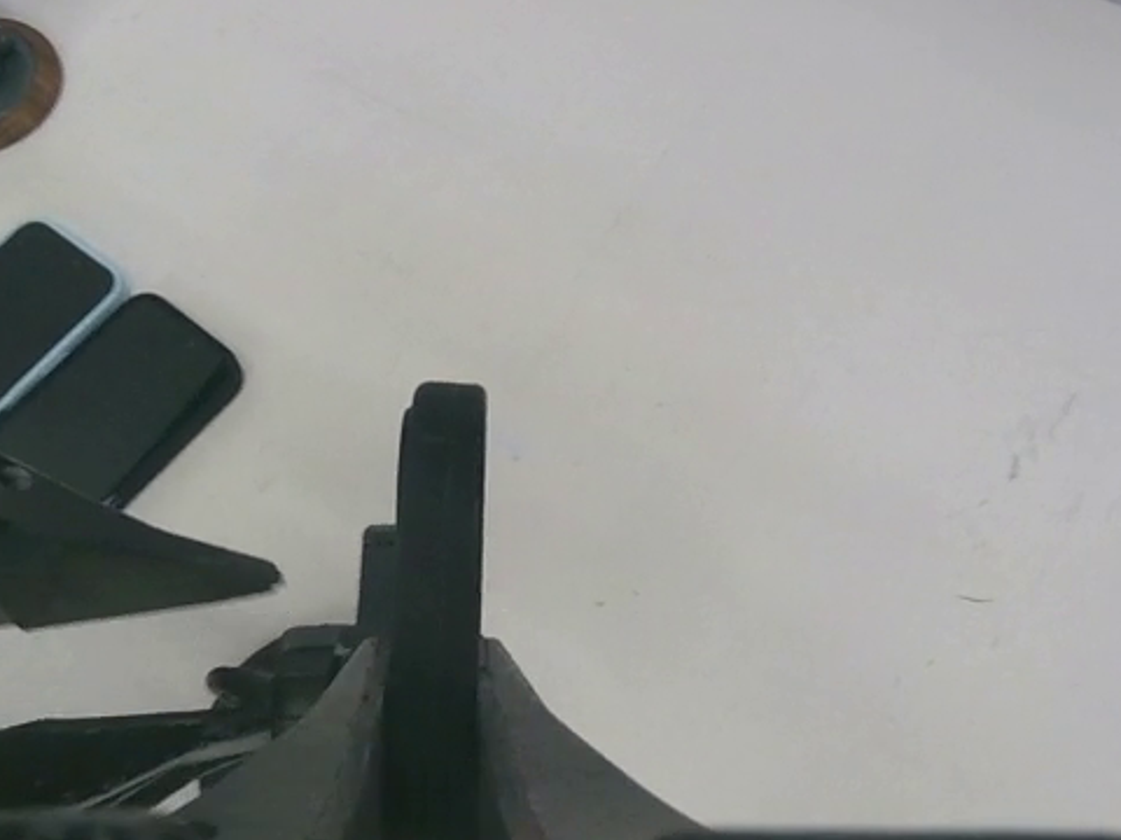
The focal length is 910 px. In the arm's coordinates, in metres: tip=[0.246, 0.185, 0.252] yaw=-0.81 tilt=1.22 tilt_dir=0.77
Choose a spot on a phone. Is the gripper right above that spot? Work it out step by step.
Phone: at (12, 320)
Going straight down, the gripper lands at: (430, 656)
Error right in the image ≈ -0.215 m
Error up in the image ≈ 0.220 m
Image right, in the arm's axes = (cos(yaw), sin(yaw)) = (cos(-0.81), sin(-0.81)) = (0.689, -0.724)
Image up, in the arm's axes = (-sin(yaw), cos(yaw)) = (0.724, 0.689)
Move = error right × image right + error up × image up = -0.215 × (0.689, -0.724) + 0.220 × (0.724, 0.689) = (0.011, 0.307) m
Target = tip + move = (0.246, 0.185) + (0.011, 0.307) = (0.257, 0.492) m
Distance to move = √(0.011² + 0.307²) = 0.307 m
Lined up (within 0.02 m)? 0.307 ≥ 0.02, so no
